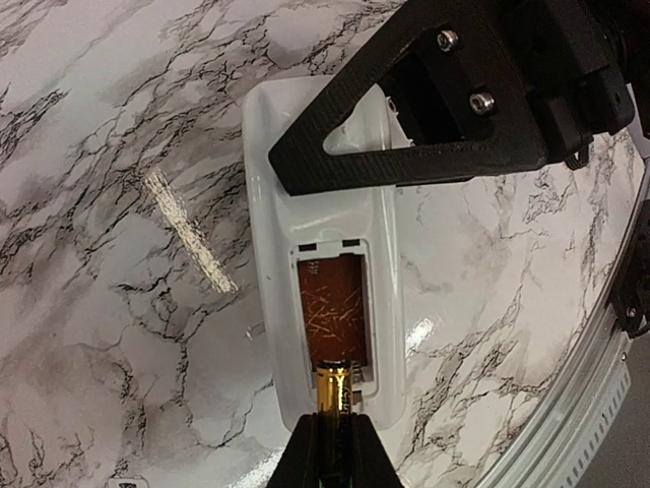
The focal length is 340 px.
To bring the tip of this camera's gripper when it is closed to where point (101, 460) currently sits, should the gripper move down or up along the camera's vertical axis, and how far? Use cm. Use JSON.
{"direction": "down", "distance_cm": 6.0}

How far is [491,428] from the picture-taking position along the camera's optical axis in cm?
20.2

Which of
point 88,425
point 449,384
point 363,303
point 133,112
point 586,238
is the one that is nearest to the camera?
point 363,303

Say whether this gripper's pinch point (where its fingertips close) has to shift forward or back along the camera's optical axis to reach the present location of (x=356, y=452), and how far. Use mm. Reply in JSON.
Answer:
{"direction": "back", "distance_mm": 23}

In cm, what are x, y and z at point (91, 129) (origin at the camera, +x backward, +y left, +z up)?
(-16.2, 14.3, 7.2)

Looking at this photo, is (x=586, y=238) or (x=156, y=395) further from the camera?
(x=586, y=238)

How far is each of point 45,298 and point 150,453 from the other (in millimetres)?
101

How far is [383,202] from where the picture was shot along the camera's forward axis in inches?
4.17

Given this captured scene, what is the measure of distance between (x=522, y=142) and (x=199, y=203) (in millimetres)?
155

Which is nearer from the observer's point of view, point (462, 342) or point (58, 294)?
point (58, 294)

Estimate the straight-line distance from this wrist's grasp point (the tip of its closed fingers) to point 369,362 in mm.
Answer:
28

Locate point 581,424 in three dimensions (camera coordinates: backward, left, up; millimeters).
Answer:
(-230, -231, -159)

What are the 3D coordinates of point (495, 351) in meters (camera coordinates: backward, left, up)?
(-0.212, -0.113, -0.069)

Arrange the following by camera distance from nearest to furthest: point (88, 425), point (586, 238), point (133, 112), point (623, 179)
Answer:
1. point (88, 425)
2. point (133, 112)
3. point (586, 238)
4. point (623, 179)

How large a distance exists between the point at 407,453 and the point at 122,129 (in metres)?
0.26

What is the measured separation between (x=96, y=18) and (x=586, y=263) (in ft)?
1.50

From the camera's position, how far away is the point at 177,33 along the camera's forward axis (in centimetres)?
18.6

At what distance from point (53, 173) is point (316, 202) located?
6.60 inches

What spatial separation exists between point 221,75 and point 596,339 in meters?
0.38

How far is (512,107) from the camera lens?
3.26 inches

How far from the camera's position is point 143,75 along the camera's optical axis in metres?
0.18

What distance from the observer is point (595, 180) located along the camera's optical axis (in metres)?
0.29

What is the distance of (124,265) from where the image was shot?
0.517 feet

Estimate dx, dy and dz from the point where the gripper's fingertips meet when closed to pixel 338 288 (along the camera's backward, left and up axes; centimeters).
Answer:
(-1.9, -0.1, 4.1)

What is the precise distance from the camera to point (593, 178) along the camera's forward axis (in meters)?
0.29

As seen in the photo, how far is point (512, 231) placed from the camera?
0.23m

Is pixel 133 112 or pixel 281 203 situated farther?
pixel 133 112
